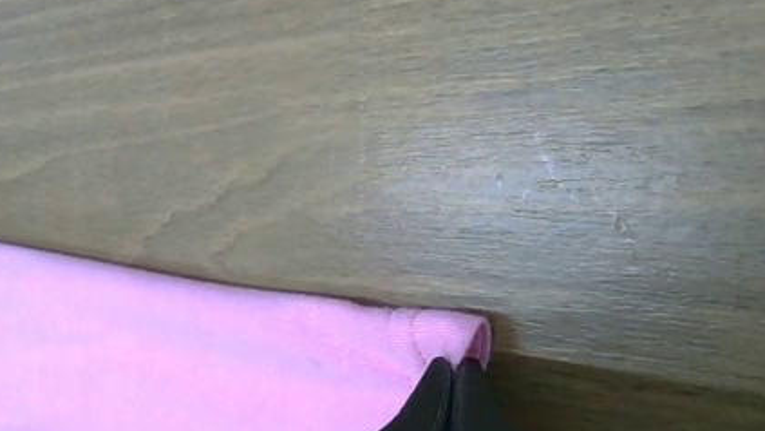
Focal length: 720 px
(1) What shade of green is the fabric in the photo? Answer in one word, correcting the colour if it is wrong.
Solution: Pink
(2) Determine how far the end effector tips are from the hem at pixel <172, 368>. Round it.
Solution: 4 inches
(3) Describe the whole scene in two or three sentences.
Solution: A piece of pink fabric lies across the lower left of a brownish-grey wood-grain surface. The dark tips of a gripper are at the bottom edge, touching or close to the folded end of the fabric. Light reflects off the bare surface on the right.
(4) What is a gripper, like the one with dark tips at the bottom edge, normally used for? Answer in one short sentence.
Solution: It is used for grasping and moving objects.
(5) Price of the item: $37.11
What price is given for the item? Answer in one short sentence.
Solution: The price given is $37.11.
